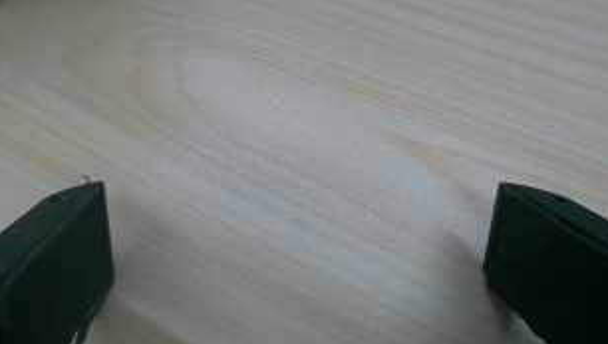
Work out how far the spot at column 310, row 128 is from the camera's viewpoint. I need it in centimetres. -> 12.1 cm.
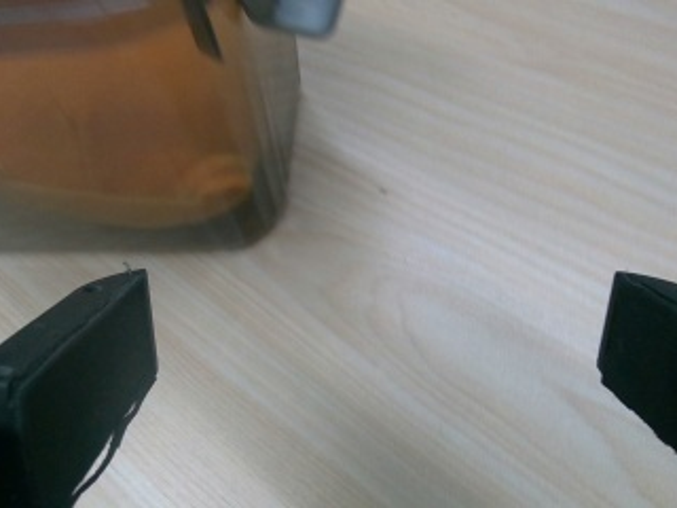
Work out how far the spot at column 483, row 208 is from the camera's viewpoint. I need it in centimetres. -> 21.2 cm.
